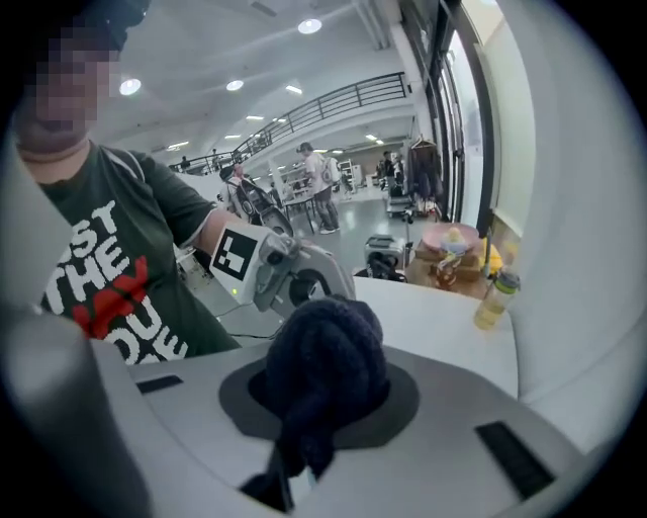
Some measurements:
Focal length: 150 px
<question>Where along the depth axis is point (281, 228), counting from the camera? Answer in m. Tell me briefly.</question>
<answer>Roughly 1.56 m from the viewpoint.</answer>
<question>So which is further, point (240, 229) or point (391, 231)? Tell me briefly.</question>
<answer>Point (391, 231).</answer>
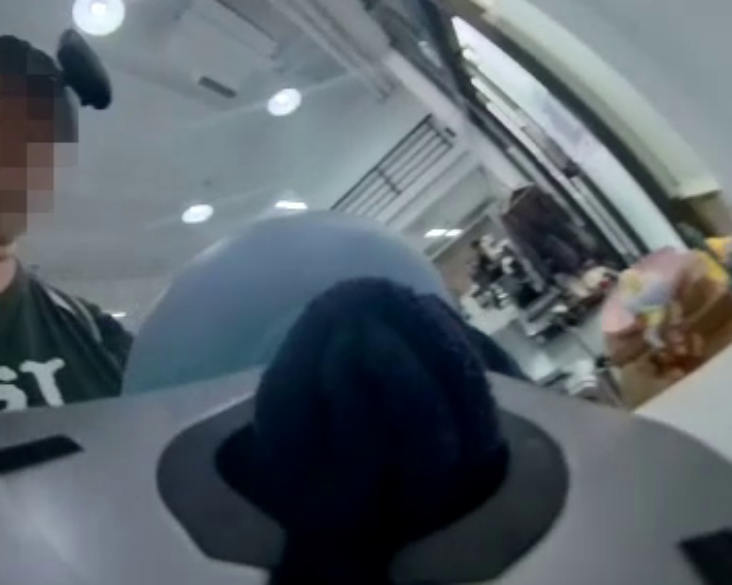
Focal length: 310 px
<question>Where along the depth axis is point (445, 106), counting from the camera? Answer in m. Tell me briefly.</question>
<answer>Roughly 3.55 m from the viewpoint.</answer>
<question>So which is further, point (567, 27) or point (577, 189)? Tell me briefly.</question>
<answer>Point (577, 189).</answer>
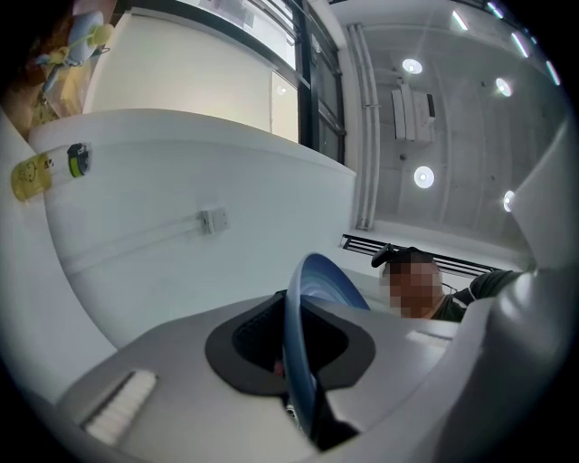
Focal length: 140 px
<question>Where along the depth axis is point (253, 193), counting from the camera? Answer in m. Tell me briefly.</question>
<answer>Roughly 0.61 m from the viewpoint.</answer>
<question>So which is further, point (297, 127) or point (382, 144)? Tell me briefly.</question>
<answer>Point (382, 144).</answer>
